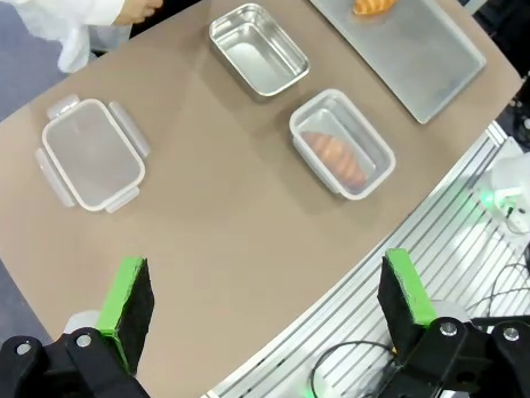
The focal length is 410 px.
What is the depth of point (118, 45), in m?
0.801
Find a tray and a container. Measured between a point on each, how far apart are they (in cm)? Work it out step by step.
Tray: at (411, 45), depth ≈ 90.0 cm
Container: at (251, 45), depth ≈ 81.1 cm
Offset across the image ≈ 36.8 cm
Depth offset = 90.0 - 81.1 = 8.9 cm
Total distance = sqrt(offset across the image^2 + depth offset^2) = sqrt(36.8^2 + 8.9^2) = 37.9 cm
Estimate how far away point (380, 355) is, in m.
0.796
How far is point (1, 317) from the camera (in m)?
1.283
